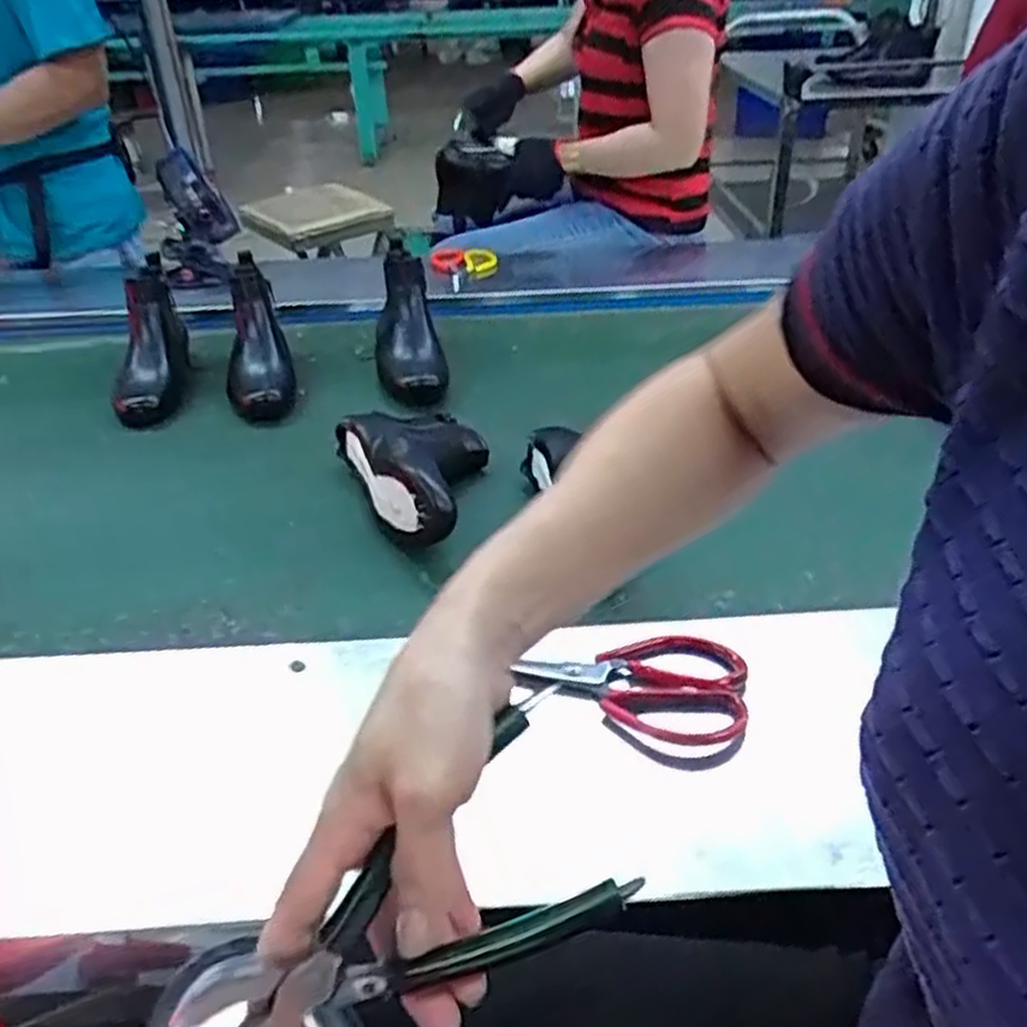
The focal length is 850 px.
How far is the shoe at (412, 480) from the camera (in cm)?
87.1
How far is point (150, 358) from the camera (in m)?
1.074
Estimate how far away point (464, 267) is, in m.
1.426
